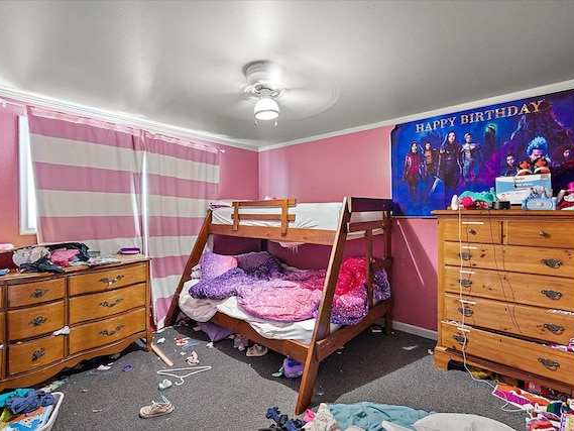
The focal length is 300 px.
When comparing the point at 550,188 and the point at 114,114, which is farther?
the point at 114,114

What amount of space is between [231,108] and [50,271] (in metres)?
1.96

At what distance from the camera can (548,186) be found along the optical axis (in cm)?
213

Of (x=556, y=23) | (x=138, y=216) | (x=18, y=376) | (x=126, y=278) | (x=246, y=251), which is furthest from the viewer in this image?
(x=246, y=251)

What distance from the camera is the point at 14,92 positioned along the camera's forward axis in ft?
8.09

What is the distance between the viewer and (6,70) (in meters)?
2.09

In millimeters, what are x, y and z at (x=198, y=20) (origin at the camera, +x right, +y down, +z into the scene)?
(-454, -999, 1526)

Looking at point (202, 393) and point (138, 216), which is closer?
point (202, 393)

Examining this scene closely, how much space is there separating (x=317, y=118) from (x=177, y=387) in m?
2.71

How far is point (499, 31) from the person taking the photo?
5.25 ft

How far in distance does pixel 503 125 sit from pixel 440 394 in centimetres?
224

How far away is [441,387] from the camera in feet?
7.04

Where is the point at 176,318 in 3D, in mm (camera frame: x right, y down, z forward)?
(-1272, 1183, 3425)

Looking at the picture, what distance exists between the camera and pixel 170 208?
3417 mm

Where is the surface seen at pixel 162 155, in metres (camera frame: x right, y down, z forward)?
(-1.38, -0.67, 3.34)

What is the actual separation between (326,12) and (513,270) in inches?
82.6

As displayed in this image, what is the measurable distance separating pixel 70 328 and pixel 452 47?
10.8 ft

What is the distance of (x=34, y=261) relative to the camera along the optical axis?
2218 mm

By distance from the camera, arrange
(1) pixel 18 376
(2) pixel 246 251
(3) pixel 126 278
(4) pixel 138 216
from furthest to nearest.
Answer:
1. (2) pixel 246 251
2. (4) pixel 138 216
3. (3) pixel 126 278
4. (1) pixel 18 376

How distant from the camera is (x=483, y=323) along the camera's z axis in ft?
7.18

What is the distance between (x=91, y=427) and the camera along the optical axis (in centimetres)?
183

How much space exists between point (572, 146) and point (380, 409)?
2.41 metres

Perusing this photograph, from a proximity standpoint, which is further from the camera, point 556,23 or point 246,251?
point 246,251
